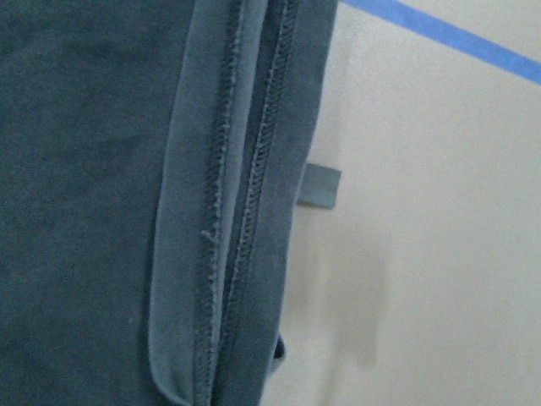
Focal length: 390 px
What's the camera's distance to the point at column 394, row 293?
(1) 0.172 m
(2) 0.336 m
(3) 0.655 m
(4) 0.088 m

(1)

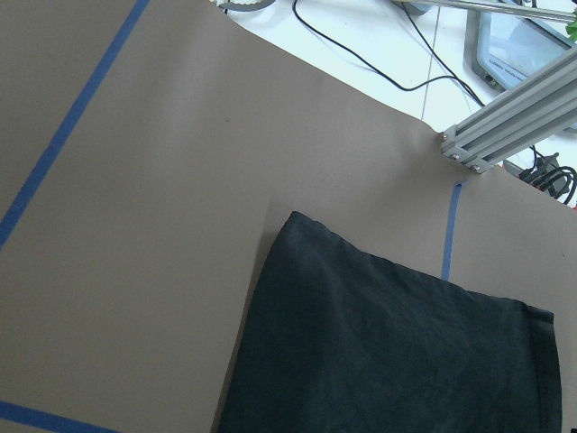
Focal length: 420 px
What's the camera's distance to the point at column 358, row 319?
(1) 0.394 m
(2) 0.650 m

(1)

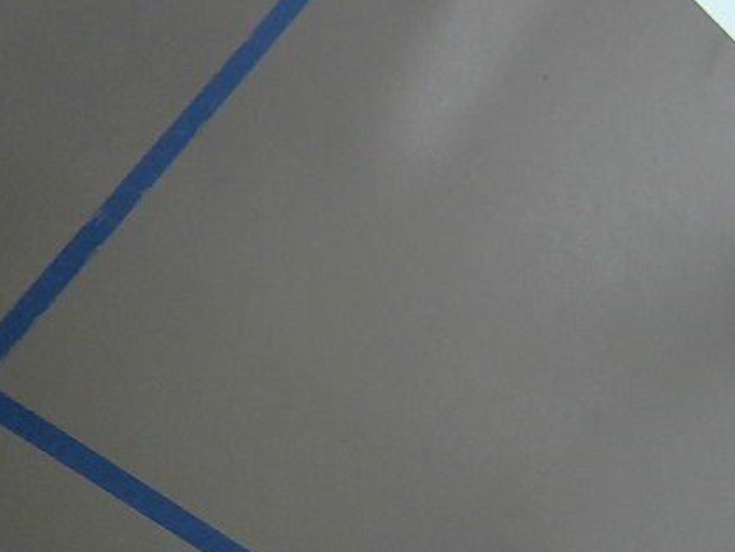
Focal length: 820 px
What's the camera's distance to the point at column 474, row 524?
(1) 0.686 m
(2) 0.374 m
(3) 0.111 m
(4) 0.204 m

(2)

